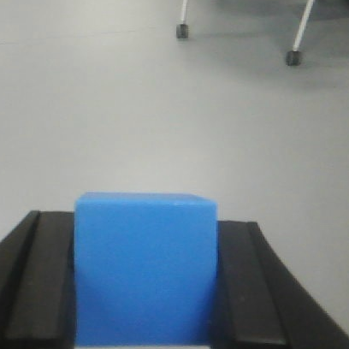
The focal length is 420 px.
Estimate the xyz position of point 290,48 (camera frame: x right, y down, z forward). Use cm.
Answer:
(45.4, -50.0, 170.5)

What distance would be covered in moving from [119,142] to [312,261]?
0.674 m

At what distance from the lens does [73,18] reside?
175.0 cm

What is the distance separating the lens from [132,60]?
5.297ft

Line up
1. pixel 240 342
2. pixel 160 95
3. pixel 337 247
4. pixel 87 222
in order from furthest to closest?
pixel 160 95, pixel 337 247, pixel 87 222, pixel 240 342

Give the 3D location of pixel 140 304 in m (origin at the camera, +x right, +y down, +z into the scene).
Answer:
(-0.010, 0.036, 0.119)

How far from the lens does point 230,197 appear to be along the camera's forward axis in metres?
1.291

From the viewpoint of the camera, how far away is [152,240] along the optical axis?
0.113 meters

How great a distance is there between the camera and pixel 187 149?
1.385 meters

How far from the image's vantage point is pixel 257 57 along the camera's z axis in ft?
5.451

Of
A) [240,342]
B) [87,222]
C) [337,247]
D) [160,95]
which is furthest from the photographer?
[160,95]

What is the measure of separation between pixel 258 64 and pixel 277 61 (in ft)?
0.244

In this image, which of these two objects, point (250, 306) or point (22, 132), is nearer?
point (250, 306)

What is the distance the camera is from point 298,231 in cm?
124.4

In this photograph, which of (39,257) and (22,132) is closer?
(39,257)

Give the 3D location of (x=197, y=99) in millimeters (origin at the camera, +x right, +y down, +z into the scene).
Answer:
(81, -269, 1516)

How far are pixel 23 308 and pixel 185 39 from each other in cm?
171.0

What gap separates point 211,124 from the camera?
57.21 inches

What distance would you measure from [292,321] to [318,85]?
1616 mm

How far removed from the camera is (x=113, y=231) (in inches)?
4.41

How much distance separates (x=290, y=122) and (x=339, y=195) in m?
0.302

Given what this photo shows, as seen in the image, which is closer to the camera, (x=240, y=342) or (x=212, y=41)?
(x=240, y=342)

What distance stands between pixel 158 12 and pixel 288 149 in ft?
2.797
